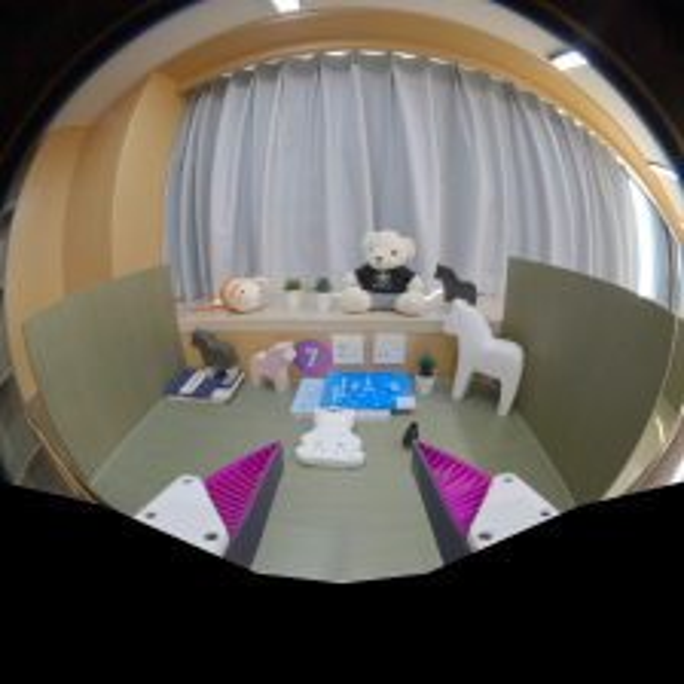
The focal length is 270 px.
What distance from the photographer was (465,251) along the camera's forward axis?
1059 mm

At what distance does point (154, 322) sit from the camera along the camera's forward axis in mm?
646

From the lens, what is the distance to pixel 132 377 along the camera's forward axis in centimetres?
54.5

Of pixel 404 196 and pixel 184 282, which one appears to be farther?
pixel 184 282

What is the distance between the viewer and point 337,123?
0.863 meters

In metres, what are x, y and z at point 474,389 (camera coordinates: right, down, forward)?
(0.395, 0.144, 0.723)

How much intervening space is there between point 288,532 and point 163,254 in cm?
129.4

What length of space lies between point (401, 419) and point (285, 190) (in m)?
1.037

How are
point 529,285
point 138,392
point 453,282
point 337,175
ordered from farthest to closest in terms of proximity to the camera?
point 337,175
point 453,282
point 138,392
point 529,285

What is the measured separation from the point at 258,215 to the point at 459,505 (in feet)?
3.722

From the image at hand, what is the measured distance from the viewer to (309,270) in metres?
1.176

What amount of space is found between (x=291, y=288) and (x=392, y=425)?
0.530 meters

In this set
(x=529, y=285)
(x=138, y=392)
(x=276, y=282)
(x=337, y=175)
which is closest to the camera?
(x=529, y=285)

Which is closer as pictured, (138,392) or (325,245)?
(138,392)

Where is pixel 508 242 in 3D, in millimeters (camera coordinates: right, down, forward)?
(773, -459, 1007)

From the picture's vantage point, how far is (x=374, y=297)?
77.9cm

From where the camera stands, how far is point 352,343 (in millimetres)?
748

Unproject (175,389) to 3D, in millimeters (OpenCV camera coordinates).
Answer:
(-507, 146, 688)

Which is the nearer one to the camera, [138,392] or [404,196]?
[138,392]

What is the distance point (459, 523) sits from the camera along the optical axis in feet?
0.235

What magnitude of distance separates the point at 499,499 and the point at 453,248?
1187mm

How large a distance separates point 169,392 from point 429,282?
1.028 metres

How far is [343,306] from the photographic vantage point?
0.769 metres
